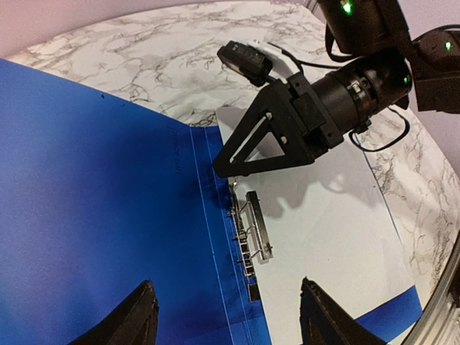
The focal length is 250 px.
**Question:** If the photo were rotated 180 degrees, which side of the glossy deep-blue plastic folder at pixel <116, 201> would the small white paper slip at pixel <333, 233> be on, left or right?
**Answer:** Left

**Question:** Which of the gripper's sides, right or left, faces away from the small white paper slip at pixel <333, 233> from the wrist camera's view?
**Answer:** Left

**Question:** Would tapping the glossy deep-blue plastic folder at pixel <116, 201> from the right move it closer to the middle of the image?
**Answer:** No

